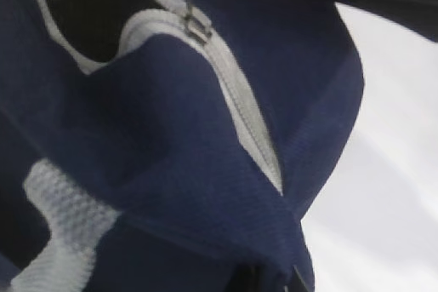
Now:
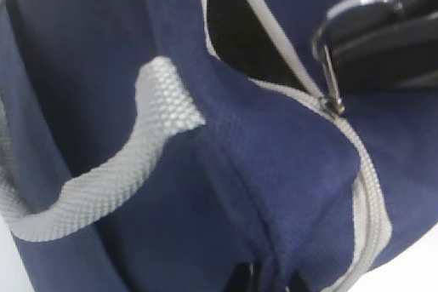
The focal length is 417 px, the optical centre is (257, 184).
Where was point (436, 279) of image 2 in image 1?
out of view
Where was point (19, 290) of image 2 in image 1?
out of view
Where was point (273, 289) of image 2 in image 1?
on the gripper
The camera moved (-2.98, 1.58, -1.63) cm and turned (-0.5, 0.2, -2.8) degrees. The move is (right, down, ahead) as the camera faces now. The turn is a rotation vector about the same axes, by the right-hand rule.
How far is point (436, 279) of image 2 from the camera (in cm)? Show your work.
Same point in image 1: out of view, so can't triangulate
Depth by eye ≈ 40.5 cm
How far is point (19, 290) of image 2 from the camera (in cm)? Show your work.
Same point in image 1: out of view, so can't triangulate
Depth by eye ≈ 25.2 cm
